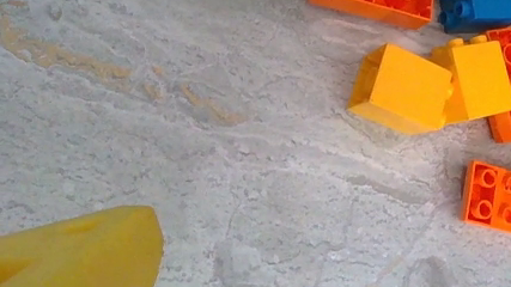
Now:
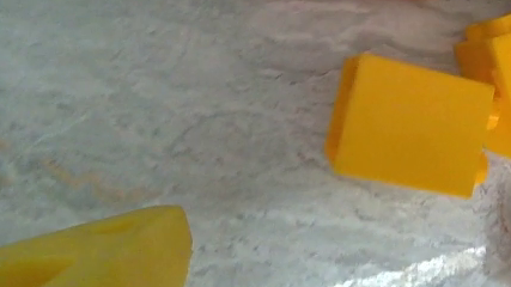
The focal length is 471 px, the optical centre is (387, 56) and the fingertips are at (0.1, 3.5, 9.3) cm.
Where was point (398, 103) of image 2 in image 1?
[403, 71]
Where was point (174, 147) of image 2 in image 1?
[260, 92]
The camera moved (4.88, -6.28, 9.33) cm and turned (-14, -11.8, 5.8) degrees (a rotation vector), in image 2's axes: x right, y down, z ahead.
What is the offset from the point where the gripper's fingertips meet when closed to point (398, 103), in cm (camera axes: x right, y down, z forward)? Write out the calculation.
Match in image 1: (403, 71)
Lens distortion: small
Without the rotation = (403, 71) rotated by (14, 11.8, -5.8) degrees = (500, -54)
Disparity in y = -54 - 103 = -157 px
Pixels from centre = -54 - 56 = -110 px
Depth = (focal length * move down - pixels from centre * move ahead) / disparity = (471 * (-6.28) - (-110) * 9.33) / (-157) = (-2957.88 - (-1026.3)) / (-157) = -1931.58 / (-157) = 12.3 cm
Right of the camera = (x - centre x) * depth / focal length = (398 - 387) * 12.3 / 471 = 0.3 cm
Down from the camera = (y - centre y) * depth / focal length = (103 - 56) * 12.3 / 471 = 1.2 cm
From the fingertips = (right, down, depth) - fingertips = (0.3, 1.2, 12.3) - (0.1, 3.5, 9.3) = (0.2, -2.3, 3.0) cm
Between the fingers? no
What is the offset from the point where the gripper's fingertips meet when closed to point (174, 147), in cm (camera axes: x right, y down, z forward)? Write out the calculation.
Match in image 1: (260, 92)
Lens distortion: small
Without the rotation = (260, 92) rotated by (14, 11.8, -5.8) degrees = (358, -16)
Disparity in x = 358 - 174 = 184 px
Pixels from centre = 358 - 387 = -29 px
Depth = (focal length * move right - pixels from centre * move ahead) / disparity = (471 * 4.88 - (-29) * 9.33) / 184 = (2298.48 - (-270.57)) / 184 = 2569.05 / 184 = 14.0 cm
Right of the camera = (x - centre x) * depth / focal length = (174 - 387) * 14.0 / 471 = -6.3 cm
Down from the camera = (y - centre y) * depth / focal length = (147 - 56) * 14.0 / 471 = 2.7 cm
From the fingertips = (right, down, depth) - fingertips = (-6.3, 2.7, 14.0) - (0.1, 3.5, 9.3) = (-6.4, -0.8, 4.7) cm
Between the fingers? no
